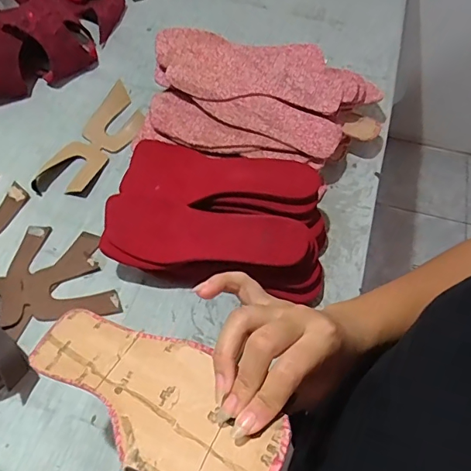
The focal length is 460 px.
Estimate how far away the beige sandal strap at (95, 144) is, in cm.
67.0
